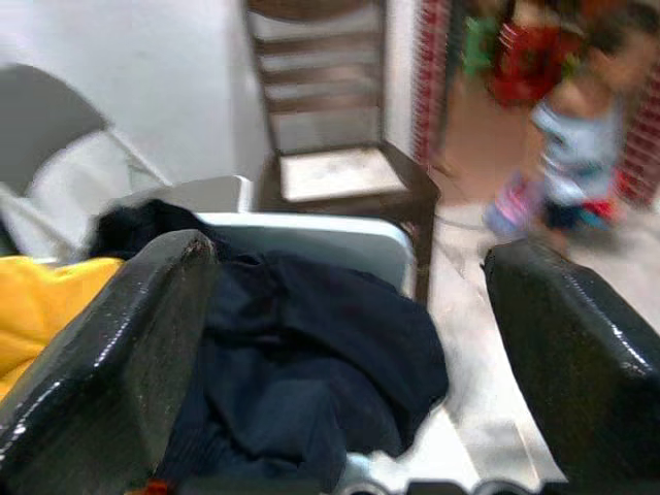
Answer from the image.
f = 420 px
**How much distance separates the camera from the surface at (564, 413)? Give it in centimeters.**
7.3 cm

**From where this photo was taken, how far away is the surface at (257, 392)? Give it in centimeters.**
30.4 cm

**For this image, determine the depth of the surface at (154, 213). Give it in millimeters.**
389 mm

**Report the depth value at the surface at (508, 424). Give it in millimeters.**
929 mm

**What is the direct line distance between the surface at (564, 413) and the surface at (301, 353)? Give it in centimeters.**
27.6 cm

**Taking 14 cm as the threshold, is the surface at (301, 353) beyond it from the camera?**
yes

